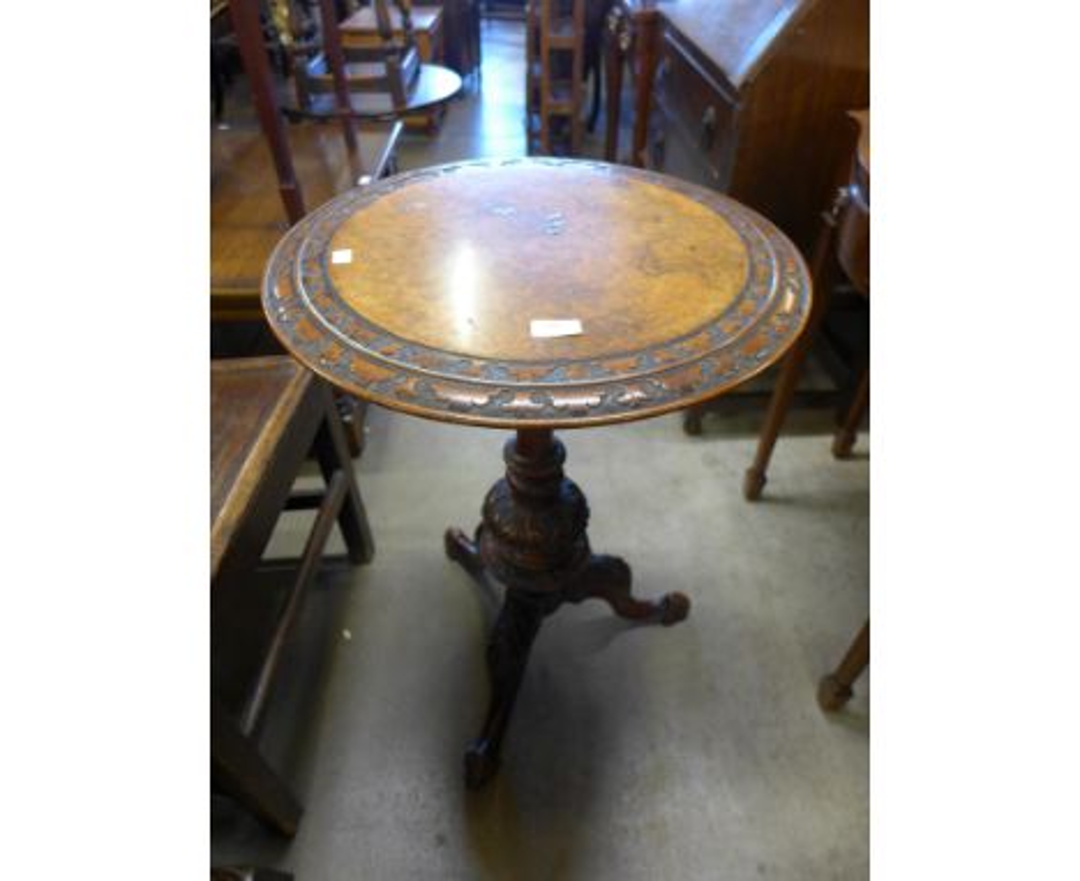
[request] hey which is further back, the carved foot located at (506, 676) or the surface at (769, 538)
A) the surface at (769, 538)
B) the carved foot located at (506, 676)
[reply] A
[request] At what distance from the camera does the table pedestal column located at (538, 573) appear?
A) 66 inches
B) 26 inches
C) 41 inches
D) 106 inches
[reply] C
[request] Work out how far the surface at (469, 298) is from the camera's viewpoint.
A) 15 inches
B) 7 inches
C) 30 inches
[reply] C
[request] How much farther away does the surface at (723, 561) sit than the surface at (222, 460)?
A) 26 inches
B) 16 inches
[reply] B
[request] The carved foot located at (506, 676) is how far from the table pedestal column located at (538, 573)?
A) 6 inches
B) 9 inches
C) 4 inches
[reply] A
